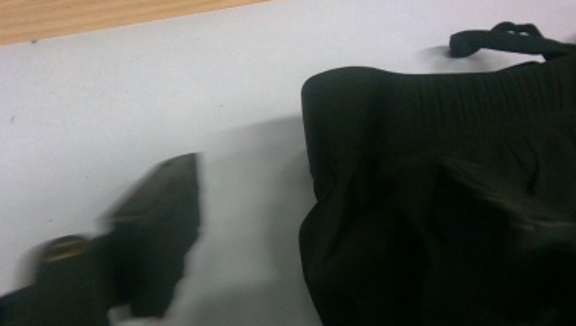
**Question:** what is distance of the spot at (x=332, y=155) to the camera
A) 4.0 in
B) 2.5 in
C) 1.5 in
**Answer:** A) 4.0 in

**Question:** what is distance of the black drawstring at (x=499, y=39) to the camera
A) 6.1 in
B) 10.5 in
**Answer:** A) 6.1 in

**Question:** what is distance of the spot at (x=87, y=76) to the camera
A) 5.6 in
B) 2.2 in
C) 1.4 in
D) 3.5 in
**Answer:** A) 5.6 in

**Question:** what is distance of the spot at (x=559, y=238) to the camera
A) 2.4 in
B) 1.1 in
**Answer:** A) 2.4 in

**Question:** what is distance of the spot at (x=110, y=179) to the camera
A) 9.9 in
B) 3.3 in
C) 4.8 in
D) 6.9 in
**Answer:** C) 4.8 in

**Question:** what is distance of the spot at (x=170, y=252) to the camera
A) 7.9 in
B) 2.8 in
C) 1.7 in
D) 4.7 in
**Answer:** B) 2.8 in

